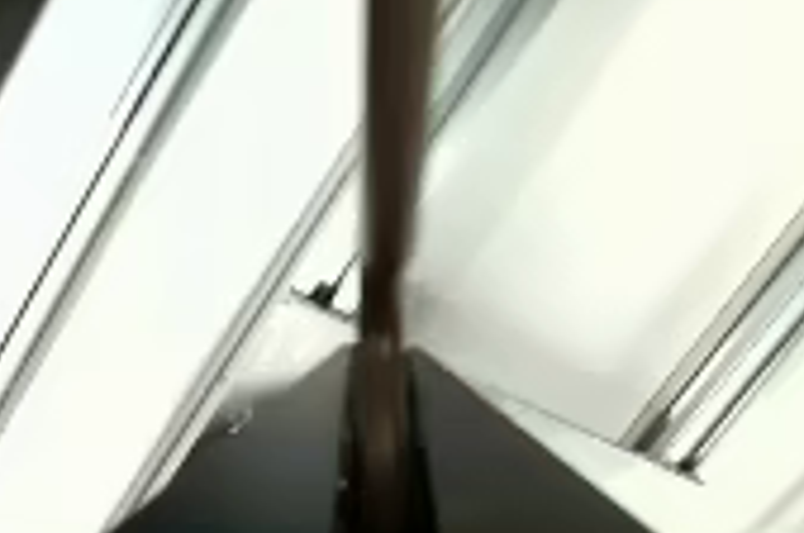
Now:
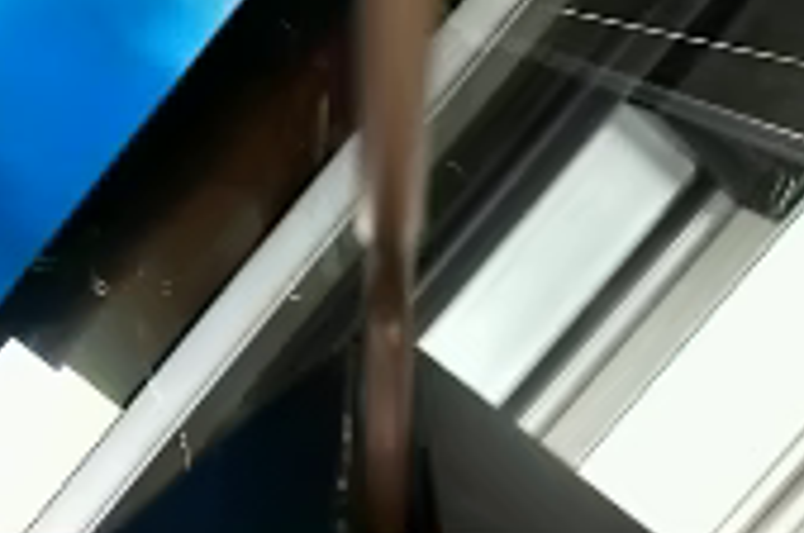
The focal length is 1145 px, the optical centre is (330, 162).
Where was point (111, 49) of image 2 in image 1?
out of view
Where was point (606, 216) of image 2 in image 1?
out of view
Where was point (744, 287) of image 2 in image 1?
out of view
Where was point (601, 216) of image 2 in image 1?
out of view
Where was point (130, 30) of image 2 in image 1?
out of view
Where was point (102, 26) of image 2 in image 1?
out of view
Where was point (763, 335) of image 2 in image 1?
out of view
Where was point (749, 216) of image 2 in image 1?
out of view
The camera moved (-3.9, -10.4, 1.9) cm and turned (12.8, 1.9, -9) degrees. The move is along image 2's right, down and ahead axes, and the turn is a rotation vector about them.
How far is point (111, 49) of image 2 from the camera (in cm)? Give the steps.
Same point in image 1: out of view, so can't triangulate
Depth by eye ≈ 25.0 cm
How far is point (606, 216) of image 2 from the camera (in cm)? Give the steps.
Same point in image 1: out of view, so can't triangulate
Depth by eye ≈ 26.8 cm
